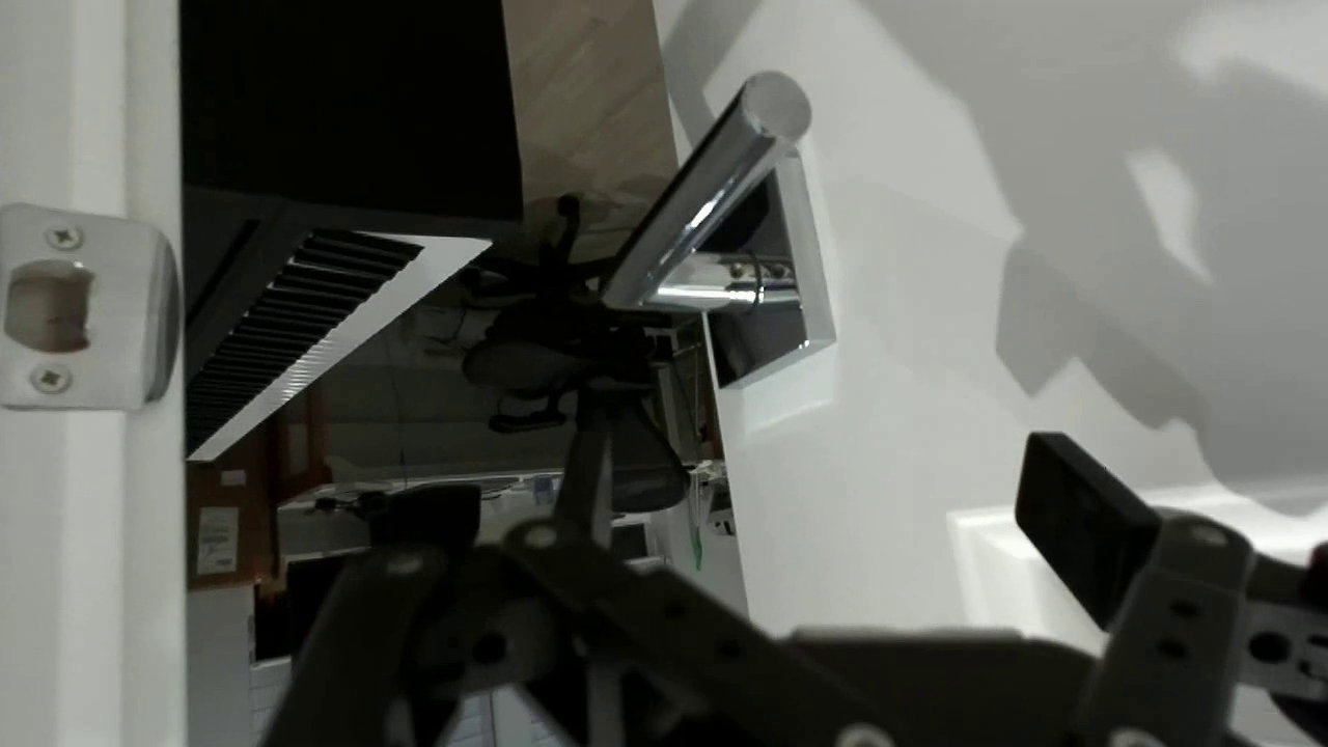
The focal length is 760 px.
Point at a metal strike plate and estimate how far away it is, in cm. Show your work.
Position in the image: (89, 278)
Edges: (89, 215), (89, 408)
Apparent size = 408 - 215 = 193 px
Actual size ≈ 5.7 cm
Distance = focal length * actual size / apparent size = 760 * 5.7 / 193 = 22.4 cm
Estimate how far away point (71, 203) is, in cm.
22.2
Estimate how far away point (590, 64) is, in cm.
213.3
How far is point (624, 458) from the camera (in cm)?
331.2
